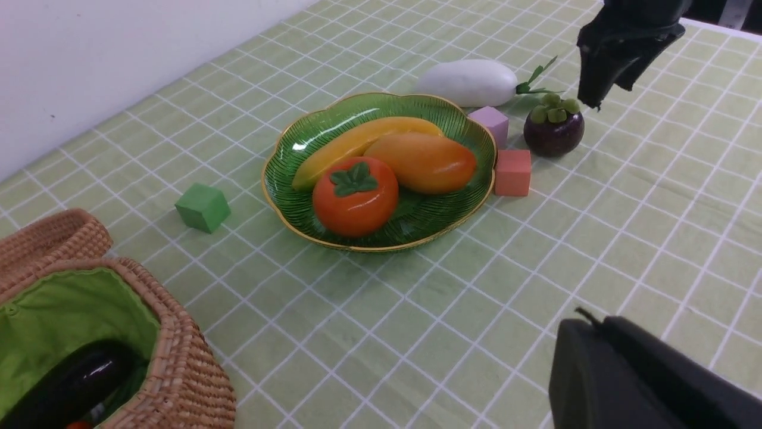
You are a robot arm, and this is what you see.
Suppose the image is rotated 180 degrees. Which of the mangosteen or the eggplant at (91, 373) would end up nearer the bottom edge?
the mangosteen
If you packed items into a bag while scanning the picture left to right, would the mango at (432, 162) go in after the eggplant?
yes
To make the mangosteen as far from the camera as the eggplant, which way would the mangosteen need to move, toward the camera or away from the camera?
toward the camera
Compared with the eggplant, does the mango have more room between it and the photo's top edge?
no
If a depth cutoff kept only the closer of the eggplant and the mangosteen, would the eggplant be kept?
yes
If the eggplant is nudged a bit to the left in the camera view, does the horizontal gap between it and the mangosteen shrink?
no
